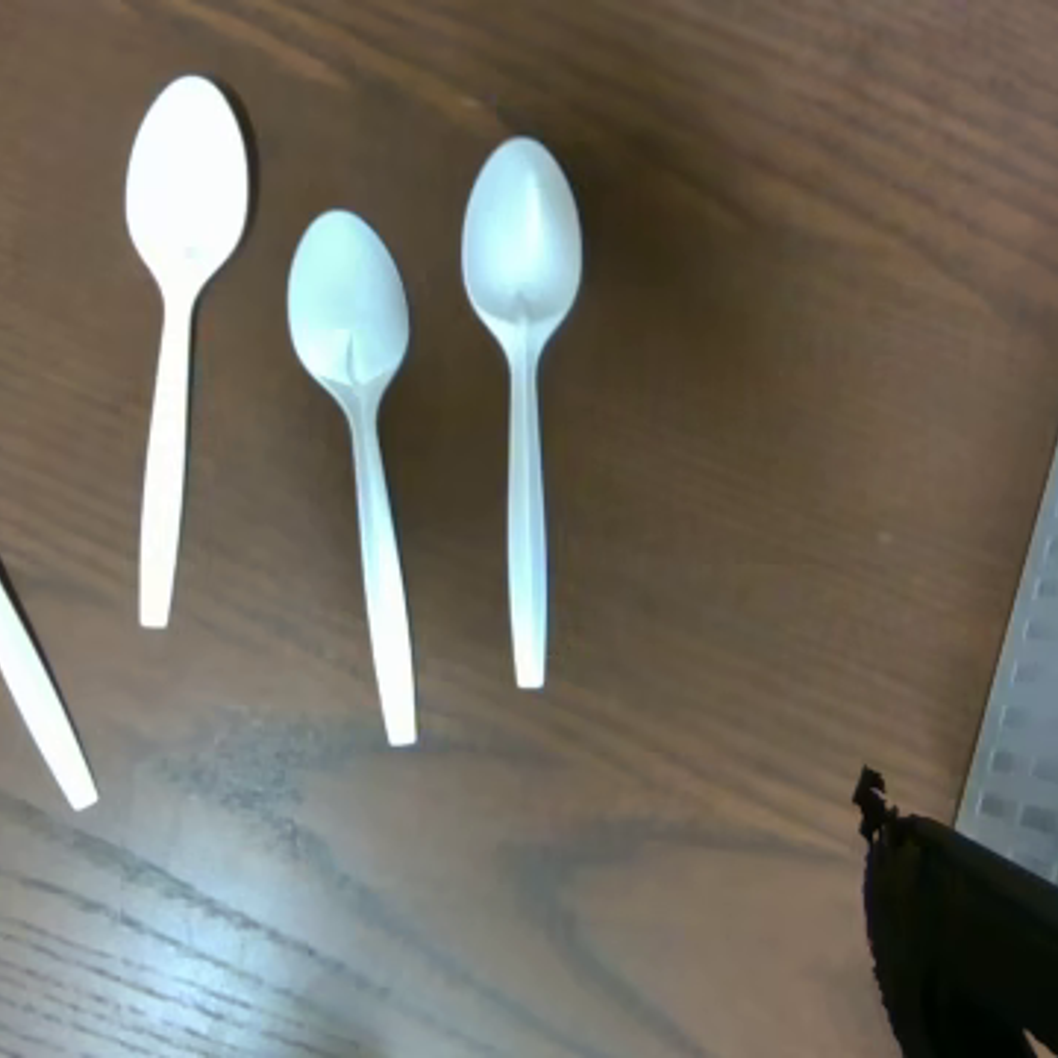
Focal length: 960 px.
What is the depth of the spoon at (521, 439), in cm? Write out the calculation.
Real size ~ 17.0 cm
Edge pixels: (521, 139), (521, 686)
Size in the image = 686 - 139 = 547 px
Distance from the camera = focal length * real size / size in the image = 960 * 17.0 / 547 = 29.8 cm
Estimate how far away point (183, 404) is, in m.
0.296
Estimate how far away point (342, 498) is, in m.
0.296
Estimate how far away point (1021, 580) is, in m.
0.301
